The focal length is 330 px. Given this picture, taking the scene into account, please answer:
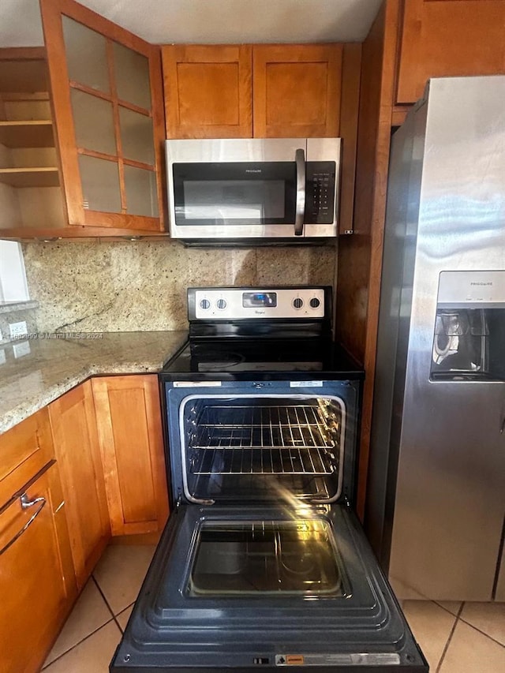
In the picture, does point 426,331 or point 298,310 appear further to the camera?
point 298,310

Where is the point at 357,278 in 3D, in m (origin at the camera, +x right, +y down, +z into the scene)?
(0.48, -0.26, 1.49)

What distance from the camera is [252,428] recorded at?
63.1 inches

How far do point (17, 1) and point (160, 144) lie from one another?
619 mm

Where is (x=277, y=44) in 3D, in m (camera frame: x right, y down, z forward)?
(0.11, -1.25, 1.42)

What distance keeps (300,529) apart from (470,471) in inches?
25.3

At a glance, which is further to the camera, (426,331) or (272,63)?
(272,63)

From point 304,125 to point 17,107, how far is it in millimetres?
1441

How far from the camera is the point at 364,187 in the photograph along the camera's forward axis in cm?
135

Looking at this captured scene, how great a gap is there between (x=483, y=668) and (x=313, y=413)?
1.04m

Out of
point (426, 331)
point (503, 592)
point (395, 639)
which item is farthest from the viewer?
point (503, 592)

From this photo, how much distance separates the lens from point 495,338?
1.12 meters

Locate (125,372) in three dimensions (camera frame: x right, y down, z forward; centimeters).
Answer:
(-53, 15, 138)

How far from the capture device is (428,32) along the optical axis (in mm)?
1124

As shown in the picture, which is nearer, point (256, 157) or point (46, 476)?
point (46, 476)

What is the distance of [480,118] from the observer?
962 mm

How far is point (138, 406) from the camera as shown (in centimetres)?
141

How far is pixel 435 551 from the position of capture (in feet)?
4.10

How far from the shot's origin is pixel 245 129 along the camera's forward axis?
1.46m

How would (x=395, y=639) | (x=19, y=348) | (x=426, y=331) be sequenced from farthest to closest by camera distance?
(x=19, y=348) → (x=426, y=331) → (x=395, y=639)

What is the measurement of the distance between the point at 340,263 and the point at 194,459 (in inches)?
50.0

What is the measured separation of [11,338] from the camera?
1.80m

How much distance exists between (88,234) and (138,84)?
0.68m
